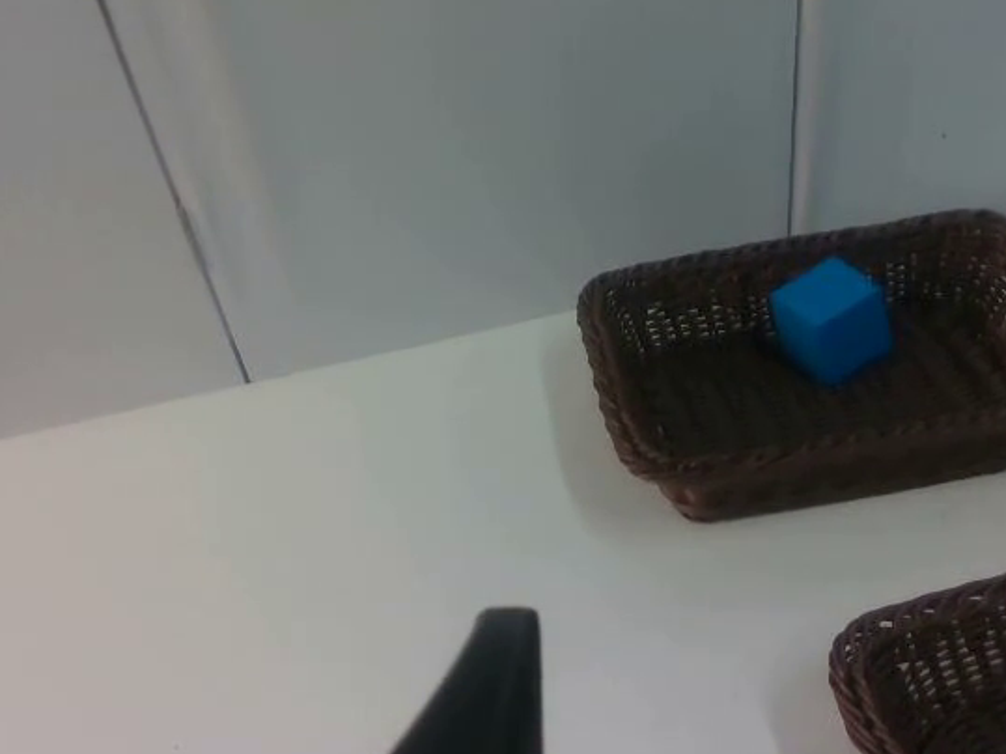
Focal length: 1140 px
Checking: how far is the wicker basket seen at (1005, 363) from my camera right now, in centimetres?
71.2 cm
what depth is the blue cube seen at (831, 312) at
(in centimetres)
68.3 cm
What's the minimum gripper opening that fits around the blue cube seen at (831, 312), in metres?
0.070 m
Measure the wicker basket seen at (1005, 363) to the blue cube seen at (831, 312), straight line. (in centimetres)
12.0 cm
